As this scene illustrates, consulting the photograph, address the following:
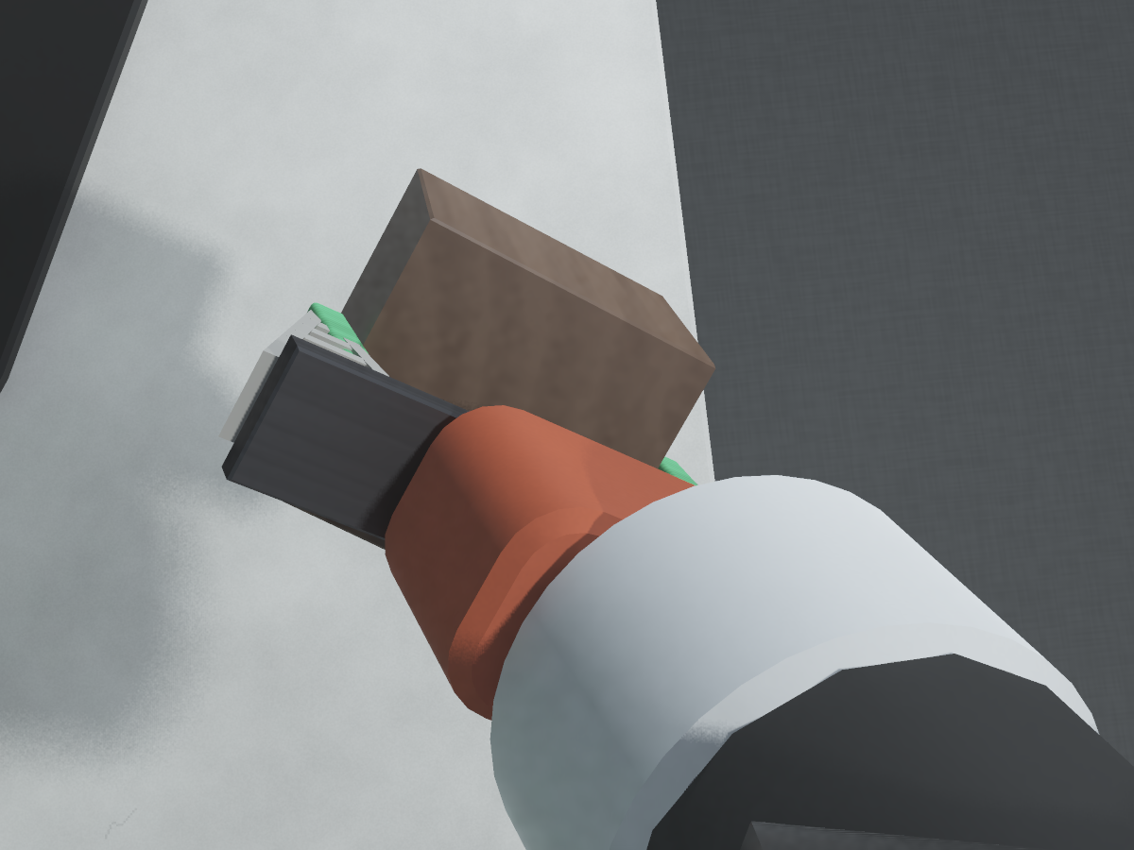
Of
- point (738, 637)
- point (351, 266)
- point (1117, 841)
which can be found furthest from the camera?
point (351, 266)

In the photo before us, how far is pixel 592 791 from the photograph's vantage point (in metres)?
0.22

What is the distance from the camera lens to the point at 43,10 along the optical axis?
68.7cm

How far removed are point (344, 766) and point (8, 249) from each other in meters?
0.22

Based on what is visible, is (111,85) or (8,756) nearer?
(8,756)

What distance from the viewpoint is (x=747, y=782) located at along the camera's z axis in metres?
0.21

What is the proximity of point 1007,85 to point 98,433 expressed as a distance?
1031 millimetres

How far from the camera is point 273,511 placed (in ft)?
2.13

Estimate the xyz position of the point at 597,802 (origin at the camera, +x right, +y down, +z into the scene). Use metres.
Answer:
(0.004, 0.045, 0.222)

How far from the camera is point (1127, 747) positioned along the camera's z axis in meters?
1.37

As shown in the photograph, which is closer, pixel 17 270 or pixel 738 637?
pixel 738 637

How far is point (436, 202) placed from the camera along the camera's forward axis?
1.166 ft

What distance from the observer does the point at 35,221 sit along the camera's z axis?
66.6 cm

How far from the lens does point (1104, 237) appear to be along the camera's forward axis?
57.87 inches

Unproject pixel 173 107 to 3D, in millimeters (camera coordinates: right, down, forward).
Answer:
(-144, -117, 688)

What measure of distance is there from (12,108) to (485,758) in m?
0.29

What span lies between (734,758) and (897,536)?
51mm

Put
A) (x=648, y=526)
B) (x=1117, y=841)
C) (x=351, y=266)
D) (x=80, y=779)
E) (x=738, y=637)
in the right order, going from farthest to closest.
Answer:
(x=351, y=266) > (x=80, y=779) > (x=648, y=526) > (x=738, y=637) > (x=1117, y=841)

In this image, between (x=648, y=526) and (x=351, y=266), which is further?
(x=351, y=266)

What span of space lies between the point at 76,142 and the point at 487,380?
1.240 feet

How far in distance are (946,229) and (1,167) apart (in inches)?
37.25

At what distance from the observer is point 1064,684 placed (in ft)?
0.75

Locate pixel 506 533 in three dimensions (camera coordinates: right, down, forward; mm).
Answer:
(-8, 15, 256)
